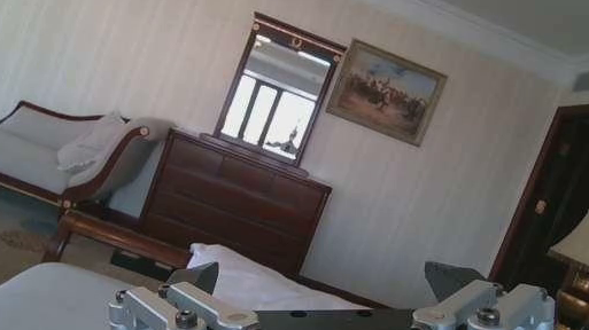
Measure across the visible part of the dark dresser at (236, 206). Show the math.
True size ~ 112.2 cm
Endpoints: (154, 178), (313, 232)
Size in the image = sqrt((313 - 154)**2 + (232 - 178)**2) = 168 px
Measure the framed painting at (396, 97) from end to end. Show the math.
True size ~ 79.5 cm
Endpoints: (338, 74), (432, 111)
Size in the image = sqrt((432 - 338)**2 + (111 - 74)**2) = 101 px
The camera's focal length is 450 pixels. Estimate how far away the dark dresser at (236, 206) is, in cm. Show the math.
Depth = focal length * true size / size in the image = 450 * 112.2 / 168 = 300.5 cm
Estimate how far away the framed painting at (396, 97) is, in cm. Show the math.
Depth = focal length * true size / size in the image = 450 * 79.5 / 101 = 354.2 cm
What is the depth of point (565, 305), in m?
2.378
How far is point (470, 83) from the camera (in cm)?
355.0
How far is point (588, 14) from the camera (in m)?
2.827
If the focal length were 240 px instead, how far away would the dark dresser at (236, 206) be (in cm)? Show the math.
Depth = focal length * true size / size in the image = 240 * 112.2 / 168 = 160.3 cm
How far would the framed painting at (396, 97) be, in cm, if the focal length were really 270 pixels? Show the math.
Depth = focal length * true size / size in the image = 270 * 79.5 / 101 = 212.5 cm
